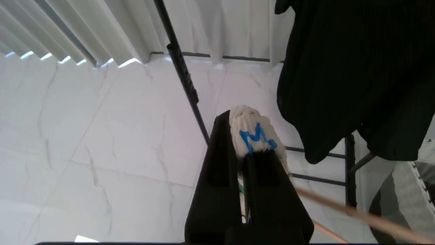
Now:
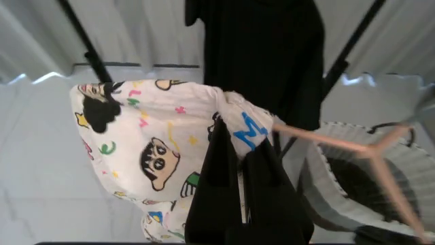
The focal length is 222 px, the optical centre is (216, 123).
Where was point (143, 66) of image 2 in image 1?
[213, 57]
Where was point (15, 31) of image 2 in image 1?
[109, 22]
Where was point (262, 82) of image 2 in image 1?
[359, 87]
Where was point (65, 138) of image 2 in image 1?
[139, 120]
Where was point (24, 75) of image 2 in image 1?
[112, 60]
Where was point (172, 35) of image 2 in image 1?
[246, 27]
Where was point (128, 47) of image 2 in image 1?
[200, 38]
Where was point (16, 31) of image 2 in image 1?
[110, 22]
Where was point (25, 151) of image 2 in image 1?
[107, 127]
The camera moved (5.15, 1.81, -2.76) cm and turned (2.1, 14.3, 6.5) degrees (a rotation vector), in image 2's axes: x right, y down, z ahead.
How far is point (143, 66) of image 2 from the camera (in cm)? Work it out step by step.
Same point in image 1: (213, 57)
Lens distortion: small
Without the rotation = (213, 57) rotated by (-2.1, -14.3, -6.5) degrees = (149, 67)
Parallax in x = 149 − 143 = 6 px, too small to triangulate
Depth ≈ 149.0 cm
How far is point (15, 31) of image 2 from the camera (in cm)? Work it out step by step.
Same point in image 1: (109, 22)
Lens distortion: small
Without the rotation = (109, 22) rotated by (-2.1, -14.3, -6.5) degrees = (19, 33)
Parallax in x = 19 − 15 = 4 px, too small to triangulate
Depth ≈ 124.1 cm
